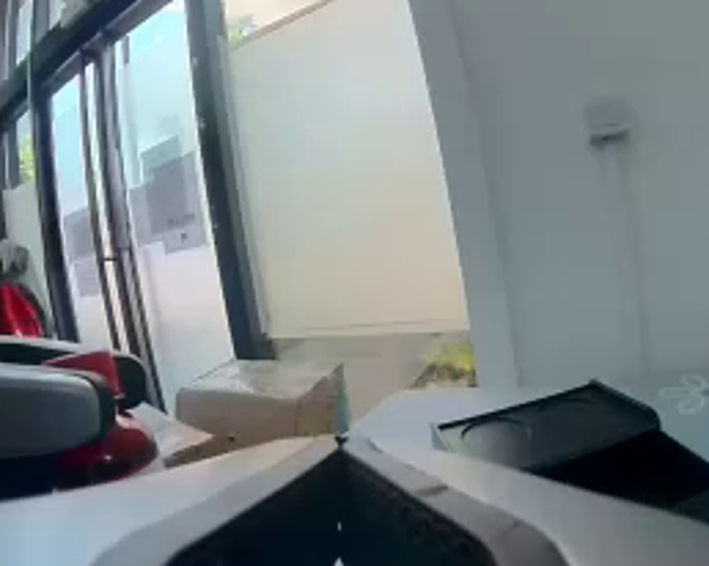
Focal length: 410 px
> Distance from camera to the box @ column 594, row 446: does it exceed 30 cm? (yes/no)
Yes
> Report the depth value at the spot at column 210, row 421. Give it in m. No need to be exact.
1.15
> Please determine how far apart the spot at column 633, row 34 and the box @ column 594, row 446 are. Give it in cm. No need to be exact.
82
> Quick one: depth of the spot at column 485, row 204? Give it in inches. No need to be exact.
35
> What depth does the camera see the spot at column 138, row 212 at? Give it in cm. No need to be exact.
185
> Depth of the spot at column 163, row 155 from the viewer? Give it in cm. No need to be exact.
173
